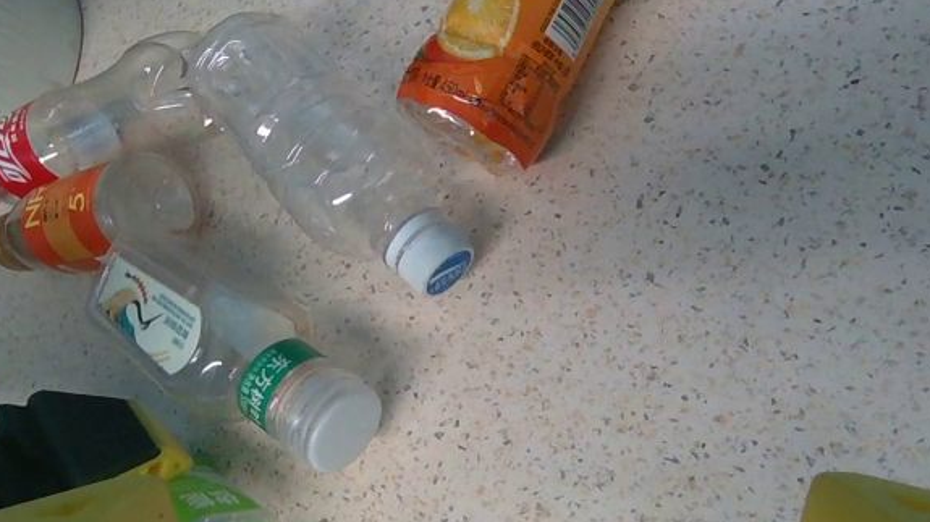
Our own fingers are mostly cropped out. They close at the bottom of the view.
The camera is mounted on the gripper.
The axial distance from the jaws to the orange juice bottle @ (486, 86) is 17.2 cm.
